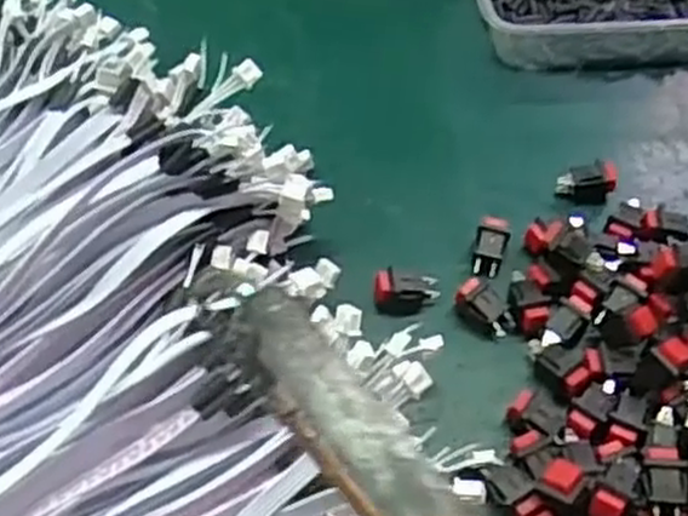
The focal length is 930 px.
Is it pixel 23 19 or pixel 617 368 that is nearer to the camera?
pixel 617 368

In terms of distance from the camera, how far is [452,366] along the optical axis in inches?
14.08

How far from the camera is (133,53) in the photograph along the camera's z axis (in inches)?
15.13

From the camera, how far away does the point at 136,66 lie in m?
0.38

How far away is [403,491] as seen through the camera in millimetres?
160

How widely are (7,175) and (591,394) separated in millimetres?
236

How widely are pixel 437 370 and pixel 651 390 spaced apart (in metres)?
0.08

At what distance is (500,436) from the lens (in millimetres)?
337

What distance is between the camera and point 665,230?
38.2 centimetres

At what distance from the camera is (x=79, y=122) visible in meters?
0.37

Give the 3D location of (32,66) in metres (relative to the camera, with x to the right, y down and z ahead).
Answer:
(-0.128, -0.079, 0.385)

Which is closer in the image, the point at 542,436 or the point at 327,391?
the point at 327,391

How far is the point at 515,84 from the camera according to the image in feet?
1.49

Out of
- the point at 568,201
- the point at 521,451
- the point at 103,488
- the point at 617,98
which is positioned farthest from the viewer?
the point at 617,98

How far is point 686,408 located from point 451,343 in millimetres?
90

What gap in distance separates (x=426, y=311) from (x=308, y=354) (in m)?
0.20

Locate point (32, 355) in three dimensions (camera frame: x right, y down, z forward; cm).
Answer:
(-10.6, 3.3, 31.8)

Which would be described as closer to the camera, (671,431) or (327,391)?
(327,391)

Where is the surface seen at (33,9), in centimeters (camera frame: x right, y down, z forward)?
(-13.5, -10.8, 40.5)

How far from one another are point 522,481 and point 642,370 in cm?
6.8

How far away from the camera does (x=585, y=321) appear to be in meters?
0.36

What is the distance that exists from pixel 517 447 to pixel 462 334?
0.186 ft

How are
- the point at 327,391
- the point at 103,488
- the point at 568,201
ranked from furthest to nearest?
1. the point at 568,201
2. the point at 103,488
3. the point at 327,391
